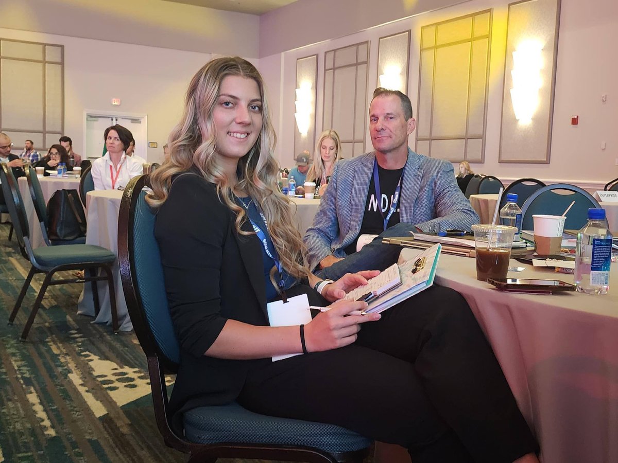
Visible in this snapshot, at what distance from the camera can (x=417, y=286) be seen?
1.31 metres

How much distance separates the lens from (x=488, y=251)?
1.41 metres

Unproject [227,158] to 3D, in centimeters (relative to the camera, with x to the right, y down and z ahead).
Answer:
(-22, -20, 161)

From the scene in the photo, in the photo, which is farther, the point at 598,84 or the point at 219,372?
the point at 598,84

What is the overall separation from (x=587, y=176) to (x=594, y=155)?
291mm

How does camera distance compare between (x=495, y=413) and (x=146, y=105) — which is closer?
(x=495, y=413)

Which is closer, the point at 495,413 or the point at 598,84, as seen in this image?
the point at 495,413

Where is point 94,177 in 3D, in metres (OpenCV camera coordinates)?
(-1.96, -0.50, 5.48)

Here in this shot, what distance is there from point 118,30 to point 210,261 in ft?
46.5

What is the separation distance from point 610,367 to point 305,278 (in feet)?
2.91

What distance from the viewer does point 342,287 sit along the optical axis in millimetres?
1754

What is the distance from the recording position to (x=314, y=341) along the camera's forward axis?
1.33m

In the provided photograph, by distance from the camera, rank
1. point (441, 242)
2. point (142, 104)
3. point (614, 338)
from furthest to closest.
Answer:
point (142, 104)
point (441, 242)
point (614, 338)

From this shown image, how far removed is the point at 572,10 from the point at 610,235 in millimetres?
8073

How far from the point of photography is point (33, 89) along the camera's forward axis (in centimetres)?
1320

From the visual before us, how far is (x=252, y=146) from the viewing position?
170 centimetres

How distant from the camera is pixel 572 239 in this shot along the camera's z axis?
204cm

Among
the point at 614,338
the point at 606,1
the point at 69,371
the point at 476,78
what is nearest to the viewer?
the point at 614,338

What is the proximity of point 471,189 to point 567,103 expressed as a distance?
8.02ft

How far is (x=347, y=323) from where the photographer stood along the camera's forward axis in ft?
4.37

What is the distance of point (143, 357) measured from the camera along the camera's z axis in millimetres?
3334

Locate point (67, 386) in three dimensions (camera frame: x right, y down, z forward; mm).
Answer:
(-1164, 746, 2895)

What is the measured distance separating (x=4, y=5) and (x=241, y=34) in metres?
5.39
